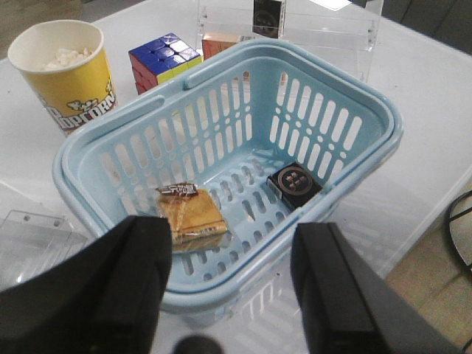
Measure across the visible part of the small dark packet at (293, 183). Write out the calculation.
True size: about 5.7 cm
Edge pixels: (278, 198), (307, 171)
Apparent size = sqrt((307 - 278)^2 + (198 - 171)^2) = 40 px
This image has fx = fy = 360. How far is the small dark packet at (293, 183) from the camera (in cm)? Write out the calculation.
Depth = focal length * true size / apparent size = 360 * 5.7 / 40 = 51.3 cm
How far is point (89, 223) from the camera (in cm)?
29.7
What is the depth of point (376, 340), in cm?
6.9
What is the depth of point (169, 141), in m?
0.451
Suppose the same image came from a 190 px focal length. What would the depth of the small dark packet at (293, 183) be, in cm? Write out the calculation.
Depth = focal length * true size / apparent size = 190 * 5.7 / 40 = 27.1 cm
